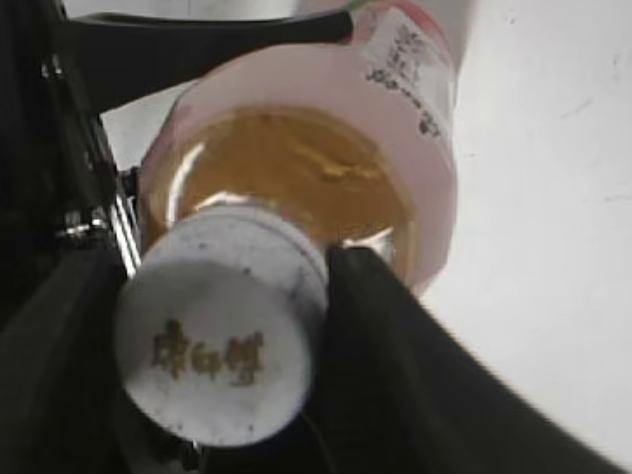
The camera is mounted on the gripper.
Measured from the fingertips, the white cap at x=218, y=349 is 0.6 inches away.
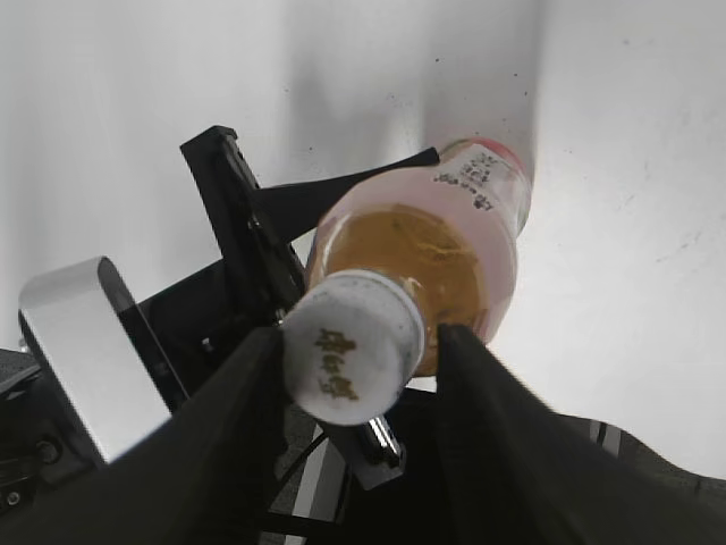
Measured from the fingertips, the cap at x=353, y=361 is 0.7 inches away.
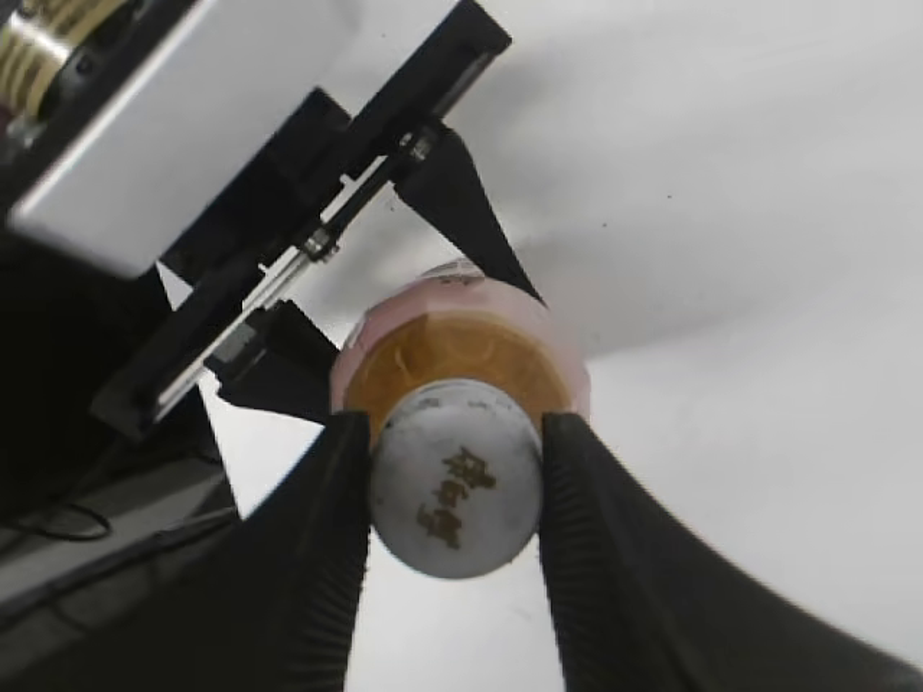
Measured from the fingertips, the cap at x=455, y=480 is 0.9 inches away.
